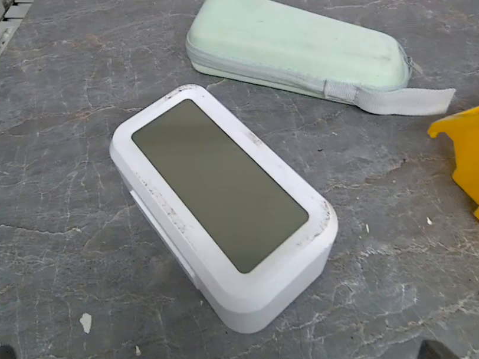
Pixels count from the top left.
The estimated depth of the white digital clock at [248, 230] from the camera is 20.1 centimeters.
